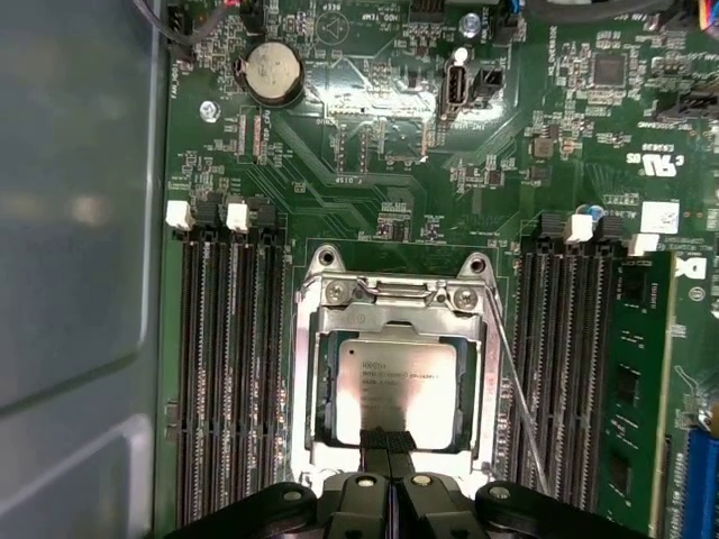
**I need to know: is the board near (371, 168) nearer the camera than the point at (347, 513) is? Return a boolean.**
False

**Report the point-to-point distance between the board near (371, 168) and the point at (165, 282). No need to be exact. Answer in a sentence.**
The actual distance between the board near (371, 168) and the point at (165, 282) is close to 3 inches.

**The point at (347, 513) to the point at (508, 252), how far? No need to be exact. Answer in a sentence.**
The point at (347, 513) and the point at (508, 252) are 4 inches apart.

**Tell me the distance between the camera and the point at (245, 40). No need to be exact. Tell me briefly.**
The point at (245, 40) sits 6 inches from the camera.

